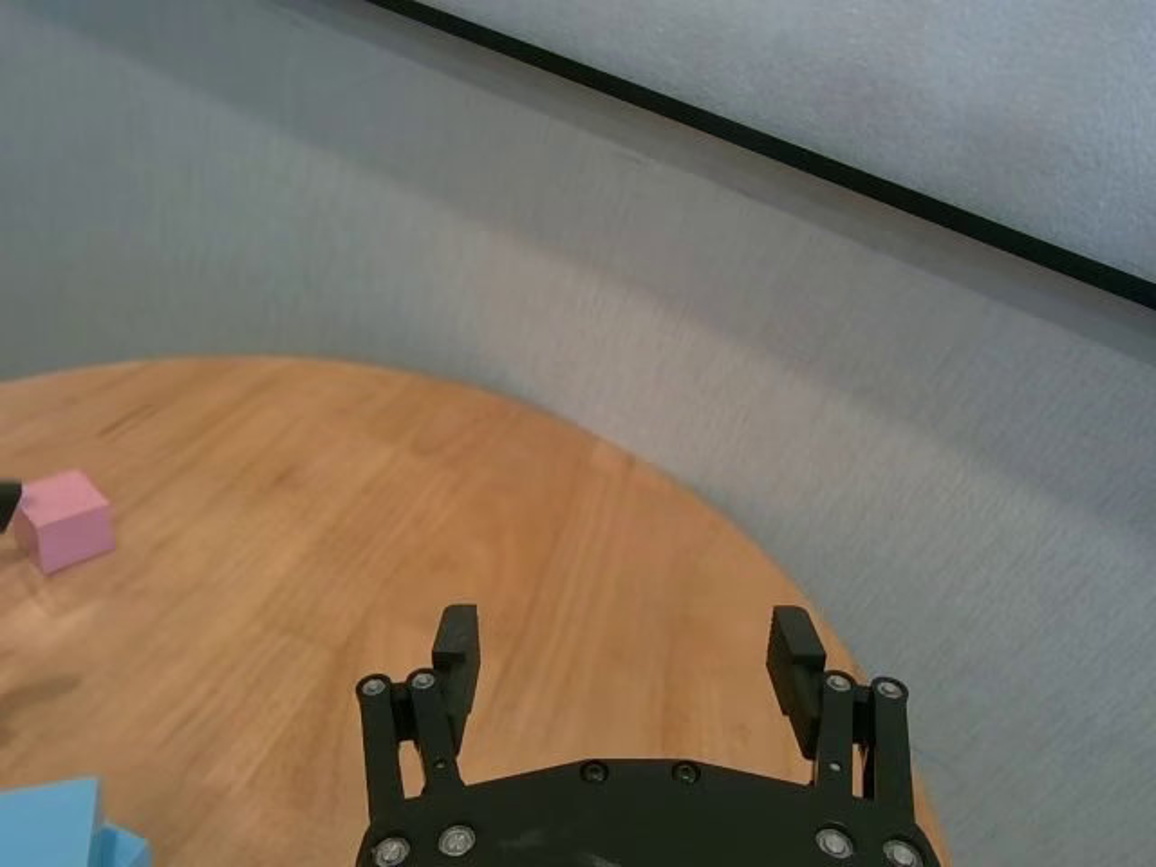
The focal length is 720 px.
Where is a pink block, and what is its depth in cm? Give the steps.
Position in the image: (65, 521)
Endpoints: (46, 477), (78, 562)
Size in the image = sqrt((78 - 46)**2 + (562 - 477)**2) = 91 px
Physical size ~ 4.3 cm
Distance = focal length * physical size / size in the image = 720 * 4.3 / 91 = 34.0 cm
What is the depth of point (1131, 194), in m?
0.347
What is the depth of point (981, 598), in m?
0.480
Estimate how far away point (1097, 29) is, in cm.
33.0
